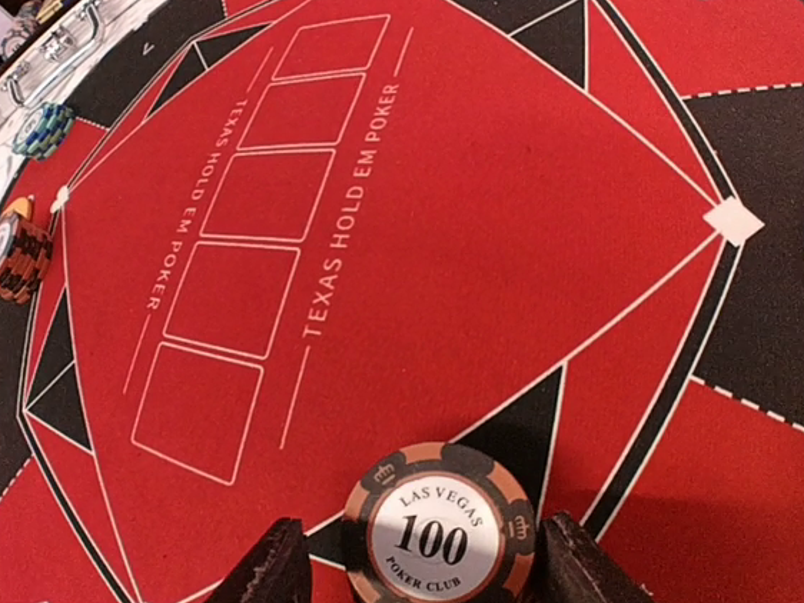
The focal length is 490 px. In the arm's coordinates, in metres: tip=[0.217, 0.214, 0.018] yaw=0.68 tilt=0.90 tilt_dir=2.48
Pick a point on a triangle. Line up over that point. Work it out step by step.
Triangle: pixel (554, 39)
Where the gripper would land: (421, 539)
Offset right in the image ≈ 0.050 m
Offset up in the image ≈ 0.150 m
Image right, in the arm's axes = (cos(yaw), sin(yaw)) = (cos(0.68), sin(0.68)) = (0.778, 0.629)
Image up, in the arm's axes = (-sin(yaw), cos(yaw)) = (-0.629, 0.778)
Move = offset right × image right + offset up × image up = 0.050 × (0.778, 0.629) + 0.150 × (-0.629, 0.778) = (-0.055, 0.148) m
New position = tip + move = (0.217, 0.214) + (-0.055, 0.148) = (0.162, 0.362) m
Distance to move = √((-0.055)² + 0.148²) = 0.158 m
Already lined up (within 0.02 m)? 0.158 ≥ 0.02, so no
